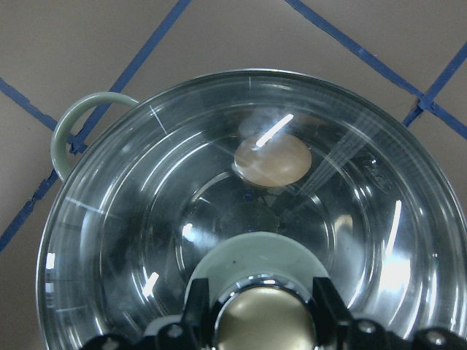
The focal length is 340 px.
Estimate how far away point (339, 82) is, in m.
0.33
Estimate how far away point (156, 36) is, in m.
0.33
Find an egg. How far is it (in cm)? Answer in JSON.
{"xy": [271, 159], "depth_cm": 26.3}
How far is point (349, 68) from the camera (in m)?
0.33
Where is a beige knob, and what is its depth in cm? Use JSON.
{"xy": [263, 321], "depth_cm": 13.3}
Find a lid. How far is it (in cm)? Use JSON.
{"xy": [131, 219], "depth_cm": 23.7}
